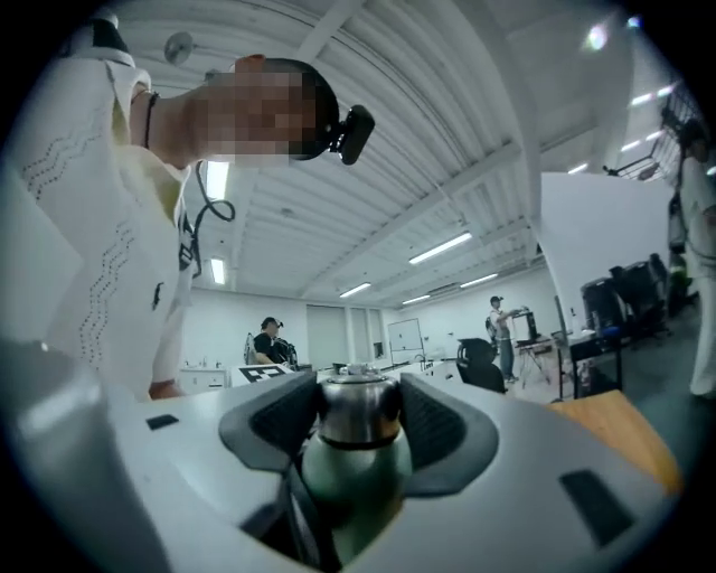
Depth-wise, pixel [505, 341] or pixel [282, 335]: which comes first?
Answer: pixel [505, 341]
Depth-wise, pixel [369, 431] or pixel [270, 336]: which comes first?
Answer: pixel [369, 431]
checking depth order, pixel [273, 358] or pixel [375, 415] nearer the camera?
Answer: pixel [375, 415]
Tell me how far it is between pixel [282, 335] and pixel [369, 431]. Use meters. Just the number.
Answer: 4.51
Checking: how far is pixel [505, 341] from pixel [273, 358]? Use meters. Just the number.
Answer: 3.75
